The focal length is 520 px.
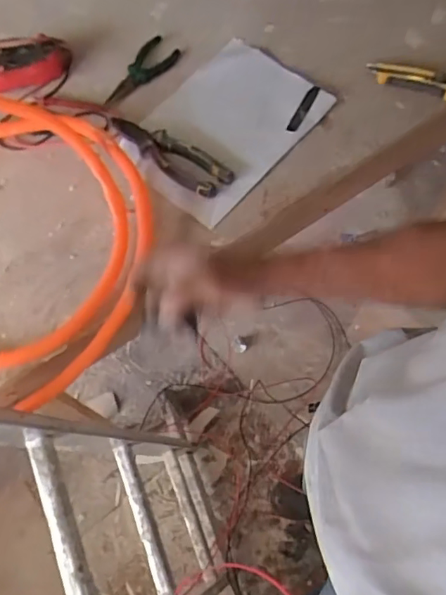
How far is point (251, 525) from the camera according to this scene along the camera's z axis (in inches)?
52.59

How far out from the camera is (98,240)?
0.762m

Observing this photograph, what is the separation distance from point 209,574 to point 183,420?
1.408ft

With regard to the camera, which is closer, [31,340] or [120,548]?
[31,340]

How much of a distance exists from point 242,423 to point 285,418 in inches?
4.71

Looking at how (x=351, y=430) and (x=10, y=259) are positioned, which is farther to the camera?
(x=10, y=259)

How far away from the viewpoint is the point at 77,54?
91.8 centimetres

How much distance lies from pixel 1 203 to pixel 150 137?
0.239 m

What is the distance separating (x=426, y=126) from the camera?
82.5 centimetres

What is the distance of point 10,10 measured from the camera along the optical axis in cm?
92.0

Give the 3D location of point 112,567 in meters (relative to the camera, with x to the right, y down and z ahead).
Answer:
(-0.285, 0.695, 1.312)

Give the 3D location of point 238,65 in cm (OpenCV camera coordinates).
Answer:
(2.5, -36.6, 85.8)

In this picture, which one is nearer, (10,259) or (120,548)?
(10,259)

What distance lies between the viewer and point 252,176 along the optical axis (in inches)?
30.90

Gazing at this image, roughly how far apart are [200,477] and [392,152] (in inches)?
36.85

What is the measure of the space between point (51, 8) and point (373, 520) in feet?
3.077

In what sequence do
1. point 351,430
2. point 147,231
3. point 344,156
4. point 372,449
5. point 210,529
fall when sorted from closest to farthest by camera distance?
point 372,449
point 351,430
point 147,231
point 344,156
point 210,529

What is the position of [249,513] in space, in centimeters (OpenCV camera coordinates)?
(7.0, 57.4, 134.8)

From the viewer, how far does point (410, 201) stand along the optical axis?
5.291ft

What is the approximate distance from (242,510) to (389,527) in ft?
3.289

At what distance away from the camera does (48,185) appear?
80.5 cm

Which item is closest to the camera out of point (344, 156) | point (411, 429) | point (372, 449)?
point (411, 429)

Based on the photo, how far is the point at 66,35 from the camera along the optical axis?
91.2 cm
